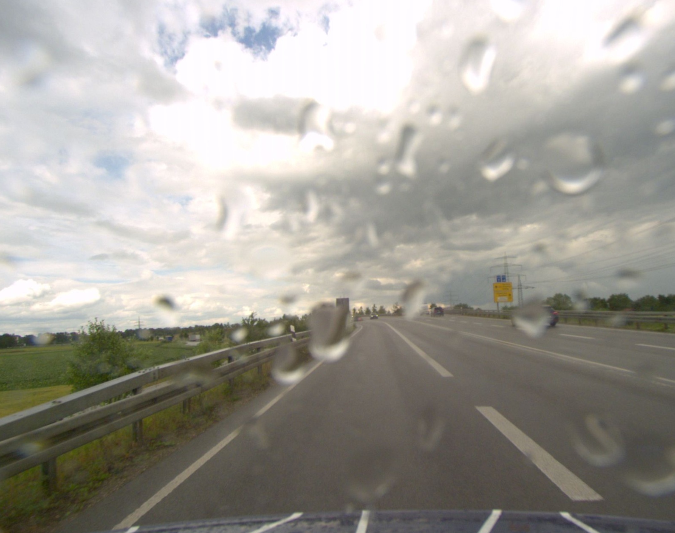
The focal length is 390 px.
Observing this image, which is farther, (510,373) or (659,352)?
(659,352)

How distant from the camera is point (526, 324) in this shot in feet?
84.2

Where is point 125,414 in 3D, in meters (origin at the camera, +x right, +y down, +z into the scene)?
(-2.38, 1.67, 4.39)

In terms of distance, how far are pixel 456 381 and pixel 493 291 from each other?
4243 cm

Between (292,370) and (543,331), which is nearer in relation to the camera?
(292,370)

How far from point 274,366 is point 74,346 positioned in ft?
37.5

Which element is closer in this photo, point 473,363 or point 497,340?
point 473,363

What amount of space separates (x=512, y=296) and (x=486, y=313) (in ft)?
13.0

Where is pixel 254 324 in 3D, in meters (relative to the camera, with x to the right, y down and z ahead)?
(-7.96, 5.65, 37.76)

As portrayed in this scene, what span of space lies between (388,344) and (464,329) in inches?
439

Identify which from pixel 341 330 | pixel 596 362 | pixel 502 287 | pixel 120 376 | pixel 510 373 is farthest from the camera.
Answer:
pixel 502 287

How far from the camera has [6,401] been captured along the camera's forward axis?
32055 mm

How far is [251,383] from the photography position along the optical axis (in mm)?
9534

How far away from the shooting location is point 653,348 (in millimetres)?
12061

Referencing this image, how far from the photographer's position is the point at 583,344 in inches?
573

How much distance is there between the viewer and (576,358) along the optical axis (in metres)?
11.0

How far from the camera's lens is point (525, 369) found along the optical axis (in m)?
9.59

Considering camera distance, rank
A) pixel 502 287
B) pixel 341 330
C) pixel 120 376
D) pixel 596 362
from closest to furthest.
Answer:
pixel 596 362 → pixel 120 376 → pixel 341 330 → pixel 502 287

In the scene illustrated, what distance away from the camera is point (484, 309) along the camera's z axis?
49290 mm

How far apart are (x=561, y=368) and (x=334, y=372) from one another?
609cm

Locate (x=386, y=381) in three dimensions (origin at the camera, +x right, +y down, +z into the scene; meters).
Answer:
(1.19, 2.76, 8.98)

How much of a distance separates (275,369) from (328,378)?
1.80 metres

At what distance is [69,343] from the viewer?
687 inches
